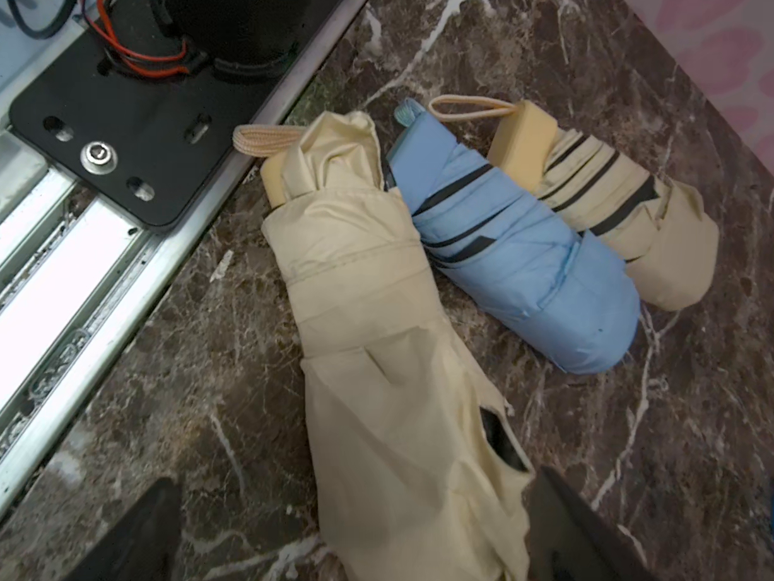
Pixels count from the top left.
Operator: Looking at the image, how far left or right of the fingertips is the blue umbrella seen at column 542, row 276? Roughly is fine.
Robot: Right: 10 cm
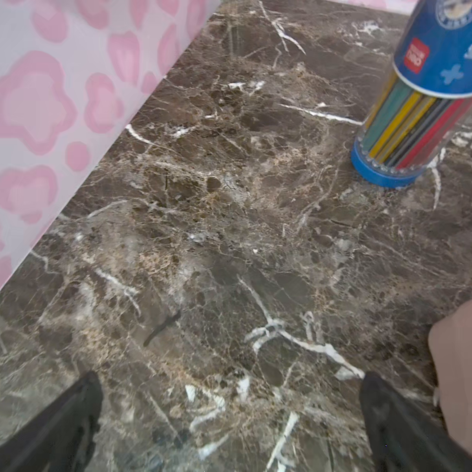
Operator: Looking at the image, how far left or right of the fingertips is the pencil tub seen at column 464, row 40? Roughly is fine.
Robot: Right: 13 cm
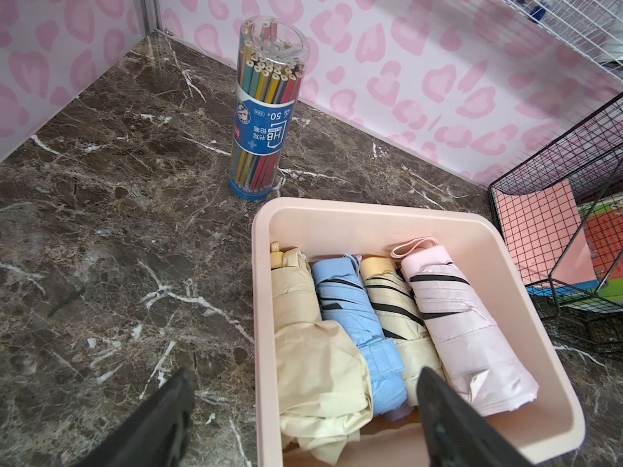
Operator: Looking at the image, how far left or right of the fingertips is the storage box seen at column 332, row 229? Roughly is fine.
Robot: Right: 3 cm
